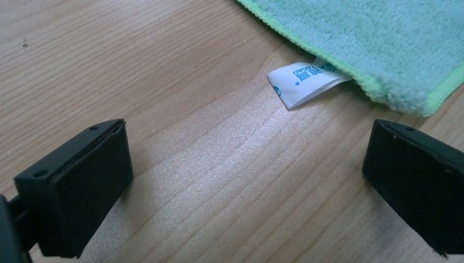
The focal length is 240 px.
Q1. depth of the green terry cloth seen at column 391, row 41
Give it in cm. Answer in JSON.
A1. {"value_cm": 12.0}

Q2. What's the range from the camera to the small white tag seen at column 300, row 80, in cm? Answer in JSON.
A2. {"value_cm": 10.7}

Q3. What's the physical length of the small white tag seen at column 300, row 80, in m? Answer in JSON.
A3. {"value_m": 0.031}

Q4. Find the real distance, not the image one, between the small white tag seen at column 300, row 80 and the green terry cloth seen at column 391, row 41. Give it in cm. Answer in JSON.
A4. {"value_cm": 5.6}

